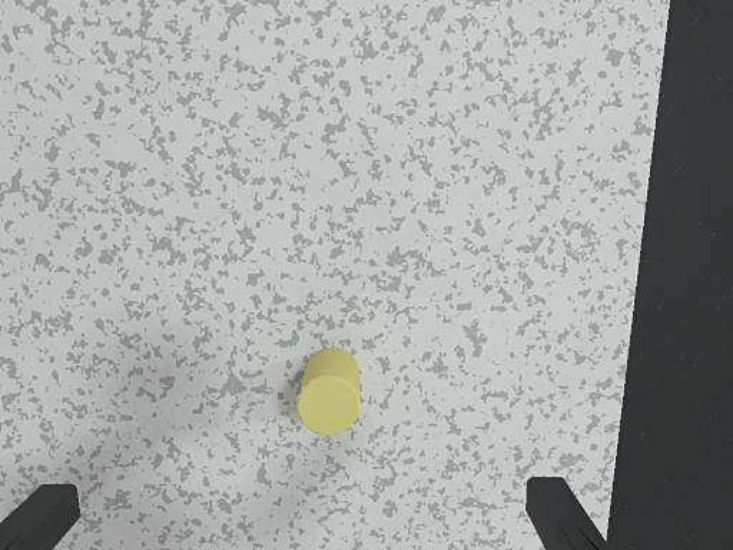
Operator: How long would a straight line from the spot at pixel (x=722, y=494) to the cylinder at (x=329, y=393) be?
1. 52.6 inches
2. 5.2 inches
3. 11.3 inches
4. 24.4 inches
Robot: 1.
Operator: What is the range offset of the spot at pixel (x=722, y=494) behind the spot at pixel (x=33, y=162)?
1. 35.6 inches
2. 64.8 inches
3. 19.5 inches
4. 10.7 inches
Robot: 1.
Operator: Depth check: which is nearer the camera, the spot at pixel (x=726, y=331) or the spot at pixel (x=517, y=89)?
1. the spot at pixel (x=726, y=331)
2. the spot at pixel (x=517, y=89)
Robot: 2.
